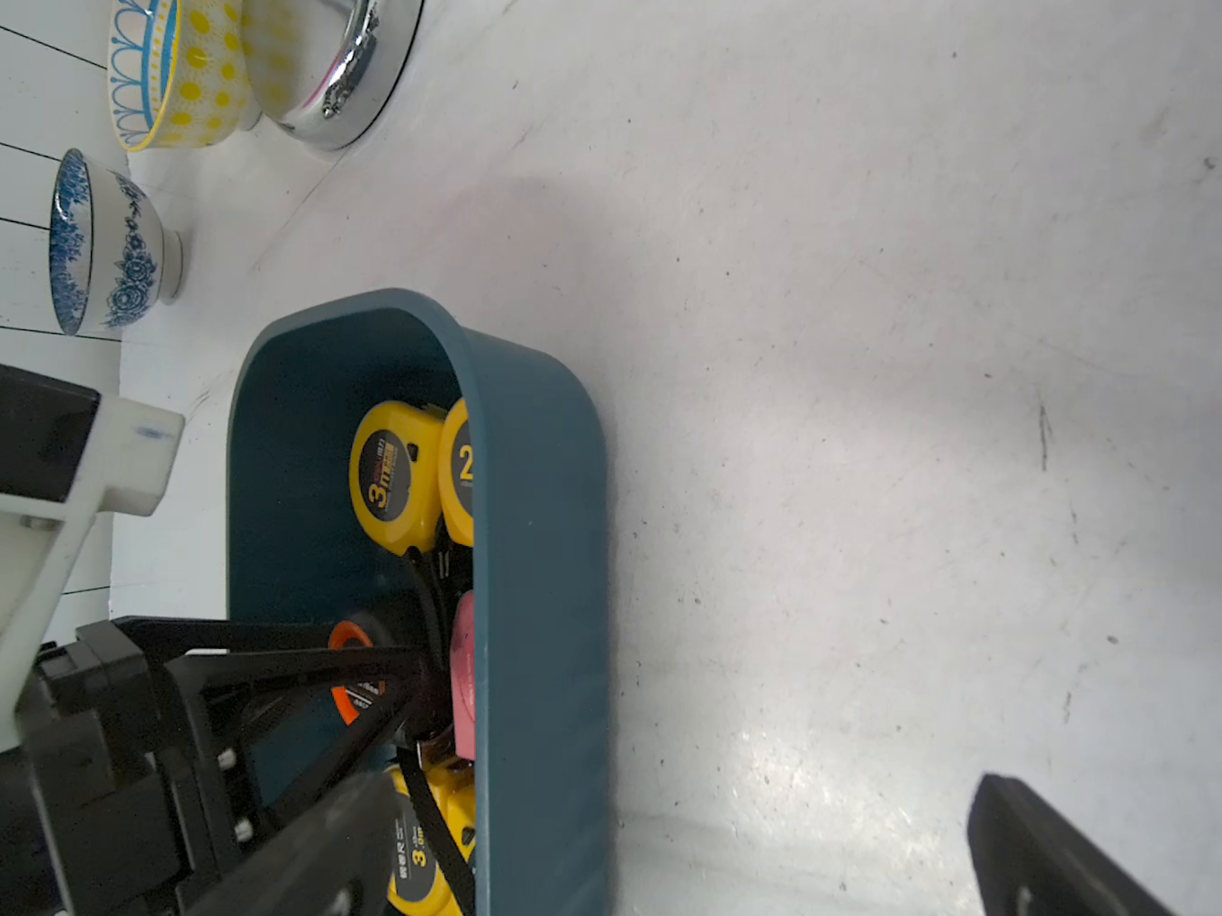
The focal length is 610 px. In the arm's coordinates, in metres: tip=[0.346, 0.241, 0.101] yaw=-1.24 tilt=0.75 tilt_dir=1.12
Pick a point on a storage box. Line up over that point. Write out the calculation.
Storage box: at (534, 580)
Spot straight below the gripper: (859, 676)
Error right in the image ≈ -0.083 m
Error up in the image ≈ 0.022 m
Image right, in the arm's axes = (cos(yaw), sin(yaw)) = (cos(-1.24), sin(-1.24)) = (0.325, -0.946)
Image up, in the arm's axes = (-sin(yaw), cos(yaw)) = (0.946, 0.325)
Move = error right × image right + error up × image up = -0.083 × (0.325, -0.946) + 0.022 × (0.946, 0.325) = (-0.006, 0.086) m
New position = tip + move = (0.346, 0.241) + (-0.006, 0.086) = (0.340, 0.327) m
Distance to move = √((-0.006)² + 0.086²) = 0.086 m
Lined up to begin with (within 0.02 m)? 0.086 ≥ 0.02, so no
